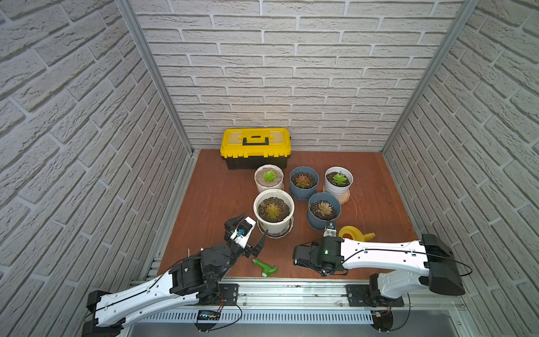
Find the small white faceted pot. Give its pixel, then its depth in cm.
(266, 177), 94.9 cm
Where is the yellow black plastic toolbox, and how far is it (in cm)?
(249, 151), 101.8 cm
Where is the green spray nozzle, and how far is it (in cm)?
(267, 270), 79.7 cm
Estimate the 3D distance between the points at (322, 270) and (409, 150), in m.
0.850
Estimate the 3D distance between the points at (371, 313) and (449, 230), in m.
0.439
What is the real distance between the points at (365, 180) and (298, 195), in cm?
40.4
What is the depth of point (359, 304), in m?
0.741
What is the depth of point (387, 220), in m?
0.954
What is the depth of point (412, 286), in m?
0.518
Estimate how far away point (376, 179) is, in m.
1.106
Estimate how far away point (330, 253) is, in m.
0.513
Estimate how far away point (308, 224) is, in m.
0.922
